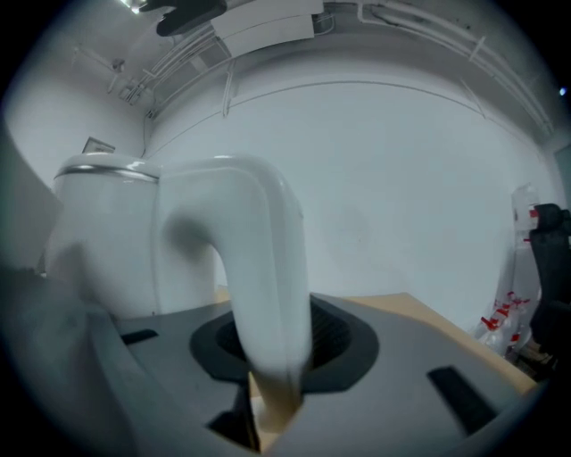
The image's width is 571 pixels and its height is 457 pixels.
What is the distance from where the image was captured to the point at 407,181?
499 mm

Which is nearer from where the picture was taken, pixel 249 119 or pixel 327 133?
pixel 327 133

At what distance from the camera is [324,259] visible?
0.576 metres

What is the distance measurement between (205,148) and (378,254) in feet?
4.233

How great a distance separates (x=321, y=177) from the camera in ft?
2.000

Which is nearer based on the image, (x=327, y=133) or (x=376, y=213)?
(x=376, y=213)

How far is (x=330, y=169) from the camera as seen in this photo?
60.1 centimetres

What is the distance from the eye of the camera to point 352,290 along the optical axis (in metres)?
0.530

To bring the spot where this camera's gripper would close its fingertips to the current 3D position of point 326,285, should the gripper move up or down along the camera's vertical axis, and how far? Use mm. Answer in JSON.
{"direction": "down", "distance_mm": 205}

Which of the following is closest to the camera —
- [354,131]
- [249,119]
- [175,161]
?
[354,131]

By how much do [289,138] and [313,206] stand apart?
418mm

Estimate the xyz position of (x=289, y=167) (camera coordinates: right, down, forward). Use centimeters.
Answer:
(1.7, -30.8, 65.6)

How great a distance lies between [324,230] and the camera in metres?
0.587

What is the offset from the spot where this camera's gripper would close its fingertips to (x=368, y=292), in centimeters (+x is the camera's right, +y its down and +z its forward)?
(37.0, 23.5, 40.5)

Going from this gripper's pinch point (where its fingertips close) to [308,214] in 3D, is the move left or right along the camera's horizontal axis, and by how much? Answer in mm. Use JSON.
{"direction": "right", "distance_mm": 108}

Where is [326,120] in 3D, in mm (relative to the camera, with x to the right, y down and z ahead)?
(229, -599, 625)

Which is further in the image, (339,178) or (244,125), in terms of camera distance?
(244,125)

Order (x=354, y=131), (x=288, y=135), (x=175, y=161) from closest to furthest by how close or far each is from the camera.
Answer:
(x=354, y=131), (x=288, y=135), (x=175, y=161)

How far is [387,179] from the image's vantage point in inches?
20.74

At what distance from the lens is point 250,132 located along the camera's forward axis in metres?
0.750

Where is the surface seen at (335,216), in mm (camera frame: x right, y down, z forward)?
(222, -49, 579)

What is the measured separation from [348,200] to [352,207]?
0.125 feet

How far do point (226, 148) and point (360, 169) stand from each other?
83.2 cm

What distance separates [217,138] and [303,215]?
2.852 feet

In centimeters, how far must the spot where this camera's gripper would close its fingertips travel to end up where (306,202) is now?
55.0

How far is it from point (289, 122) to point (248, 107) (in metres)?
0.415

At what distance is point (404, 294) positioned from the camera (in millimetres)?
453
